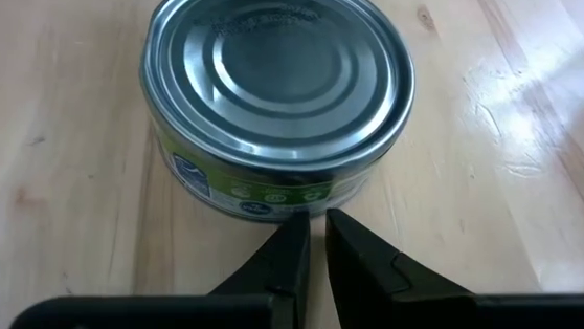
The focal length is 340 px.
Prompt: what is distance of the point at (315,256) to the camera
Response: 0.109 m or so.

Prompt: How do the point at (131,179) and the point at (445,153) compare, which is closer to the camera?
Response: Looks like the point at (131,179).

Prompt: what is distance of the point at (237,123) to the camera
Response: Roughly 0.089 m from the viewpoint.

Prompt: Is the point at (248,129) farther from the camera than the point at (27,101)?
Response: no

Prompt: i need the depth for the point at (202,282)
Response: Roughly 0.104 m.

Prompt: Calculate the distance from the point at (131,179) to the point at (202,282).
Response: The distance is about 0.043 m.

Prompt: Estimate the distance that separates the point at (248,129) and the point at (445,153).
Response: Roughly 0.087 m.

